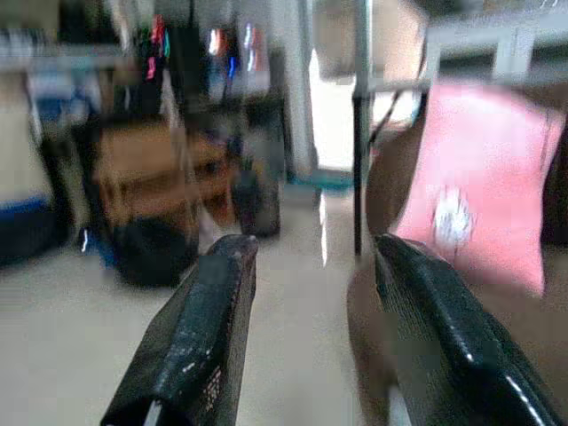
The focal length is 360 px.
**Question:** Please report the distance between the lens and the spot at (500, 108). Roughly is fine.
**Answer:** 72 cm.

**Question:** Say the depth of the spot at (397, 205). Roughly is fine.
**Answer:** 79 cm.

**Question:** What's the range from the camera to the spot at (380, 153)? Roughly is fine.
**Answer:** 87 cm.

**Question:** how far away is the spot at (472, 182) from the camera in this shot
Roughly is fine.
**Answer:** 66 cm.

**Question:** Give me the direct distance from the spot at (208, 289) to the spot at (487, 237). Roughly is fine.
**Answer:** 68 cm.

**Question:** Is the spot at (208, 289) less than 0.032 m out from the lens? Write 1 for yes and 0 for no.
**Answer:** 0

